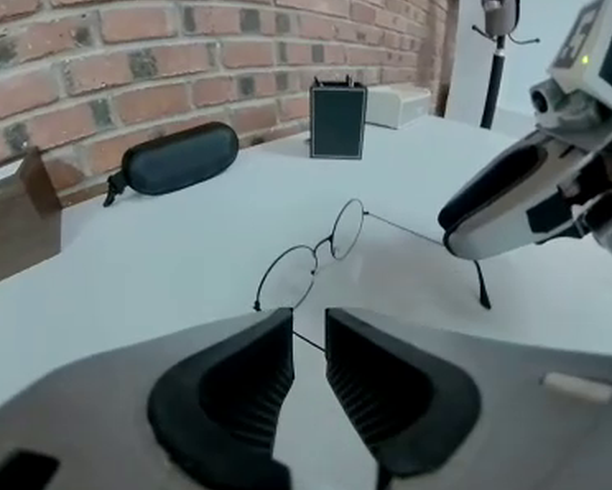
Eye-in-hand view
From the camera, how far is the surface at (466, 323)? Tell me briefly.
0.173 m.
Please tell me the depth of the surface at (267, 295) as seen from the camera. Tell me briefly.
Approximately 0.198 m.
Quick sanity check: the surface at (125, 158) more than 0.38 m out from the camera? (yes/no)
No.
How much further from the lens than the surface at (158, 277) is the surface at (384, 55)? Answer in a sentence.
Depth difference is 0.407 m.
